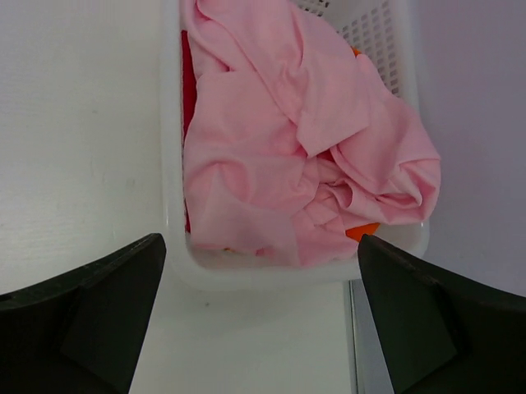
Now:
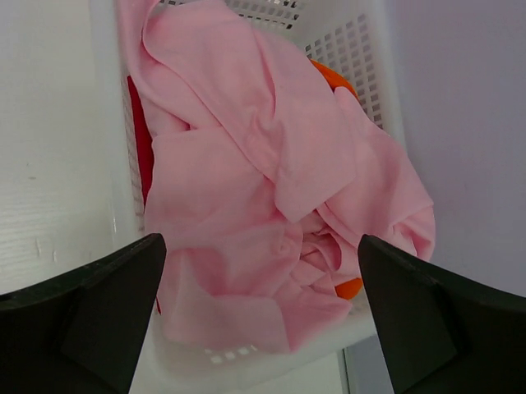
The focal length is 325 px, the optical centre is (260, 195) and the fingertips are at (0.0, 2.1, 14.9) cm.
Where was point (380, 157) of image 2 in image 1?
[392, 116]
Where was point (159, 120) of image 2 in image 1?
[204, 64]
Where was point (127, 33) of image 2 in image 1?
out of view
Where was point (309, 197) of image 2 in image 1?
[326, 134]
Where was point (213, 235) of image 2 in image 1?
[241, 155]
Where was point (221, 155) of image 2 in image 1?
[253, 94]
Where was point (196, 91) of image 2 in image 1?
[238, 41]
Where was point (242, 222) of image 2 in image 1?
[267, 151]
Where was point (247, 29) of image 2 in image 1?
[284, 1]
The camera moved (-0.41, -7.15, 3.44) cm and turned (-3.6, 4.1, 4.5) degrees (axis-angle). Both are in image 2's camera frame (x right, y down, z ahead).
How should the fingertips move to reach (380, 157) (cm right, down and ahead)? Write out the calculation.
Same point in image 1: (392, 116)
Lens distortion: small
Without the rotation = (392, 116) rotated by (3.6, -4.1, -4.5) degrees = (360, 87)
Disparity in y = 87 - 157 = -70 px
Pixels from centre = 87 - 195 = -108 px
Depth = (focal length · move down - pixels from centre · move ahead) / disparity = (325 · (-7.15) - (-108) · 3.44) / (-70) = (-2323.75 - (-371.52)) / (-70) = -1952.23 / (-70) = 27.9 cm
Right of the camera = (x - centre x) · depth / focal length = (380 - 260) · 27.9 / 325 = 10.3 cm
Down from the camera = (y - centre y) · depth / focal length = (157 - 195) · 27.9 / 325 = -3.3 cm
From the fingertips = (right, down, depth) - fingertips = (10.3, -3.3, 27.9) - (0.0, 2.1, 14.9) = (10.3, -5.4, 13.0) cm
If I closed now, would that point be between the fingertips? no
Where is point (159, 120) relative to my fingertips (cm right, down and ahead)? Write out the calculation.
Same point in image 1: (204, 64)
Lens distortion: small
Without the rotation = (204, 64) rotated by (3.6, -4.1, -4.5) degrees = (166, 43)
Disparity in y = 43 - 120 = -77 px
Pixels from centre = 43 - 195 = -152 px
Depth = (focal length · move down - pixels from centre · move ahead) / disparity = (325 · (-7.15) - (-152) · 3.44) / (-77) = (-2323.75 - (-522.88)) / (-77) = -1800.87 / (-77) = 23.4 cm
Right of the camera = (x - centre x) · depth / focal length = (159 - 260) · 23.4 / 325 = -7.3 cm
Down from the camera = (y - centre y) · depth / focal length = (120 - 195) · 23.4 / 325 = -5.4 cm
From the fingertips = (right, down, depth) - fingertips = (-7.3, -5.4, 23.4) - (0.0, 2.1, 14.9) = (-7.3, -7.5, 8.5) cm
If I closed now, would that point be between the fingertips? no
